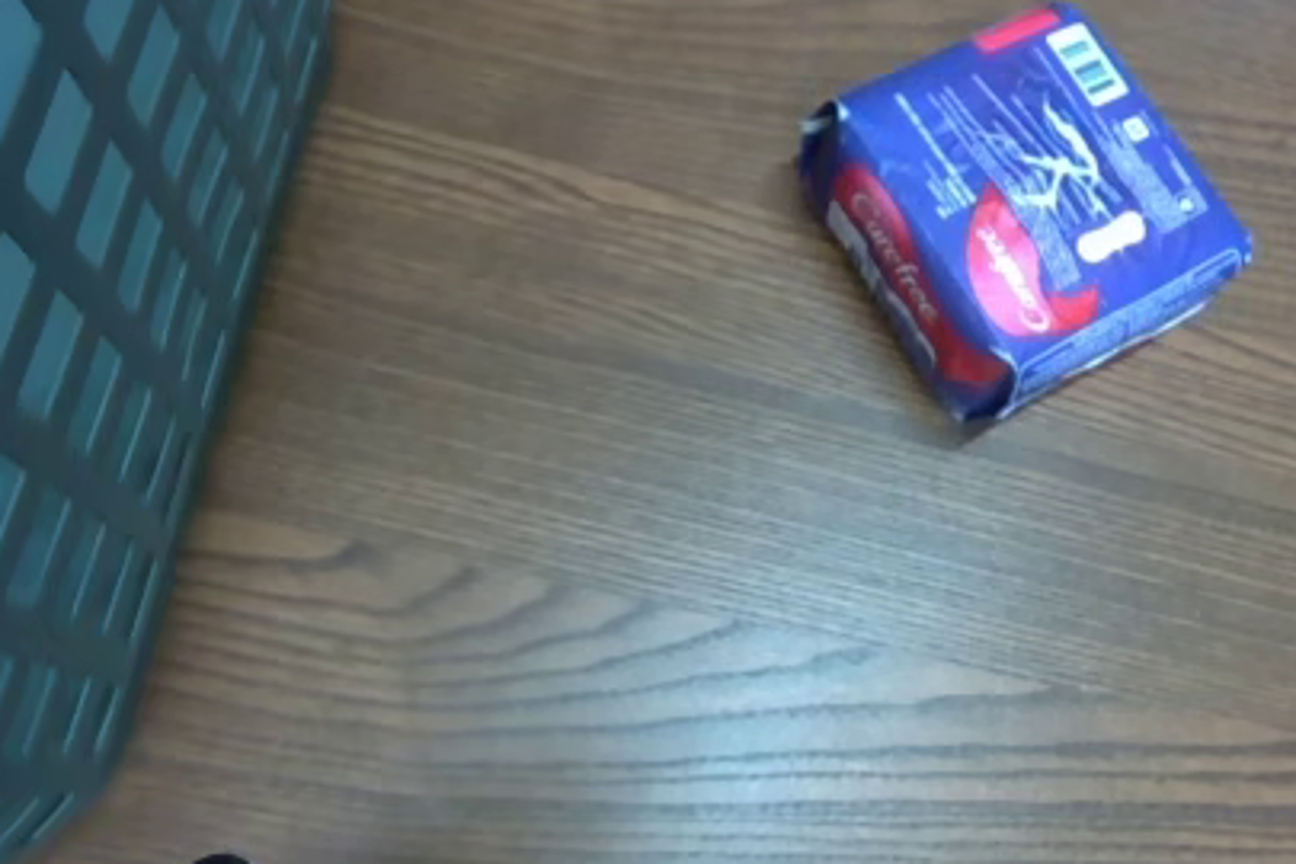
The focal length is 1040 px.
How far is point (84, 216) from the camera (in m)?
0.228
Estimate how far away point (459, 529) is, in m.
0.360
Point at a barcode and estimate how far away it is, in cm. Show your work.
Position in the image: (1070, 40)
Endpoints: (1063, 29), (1113, 100)
Span in pixels = √((1113 - 1063)² + (100 - 29)²) = 87 px
True span ≈ 3.3 cm
Depth = focal length × true span / span in pixels = 1040 × 3.3 / 87 = 39.4 cm
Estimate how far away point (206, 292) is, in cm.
30.4
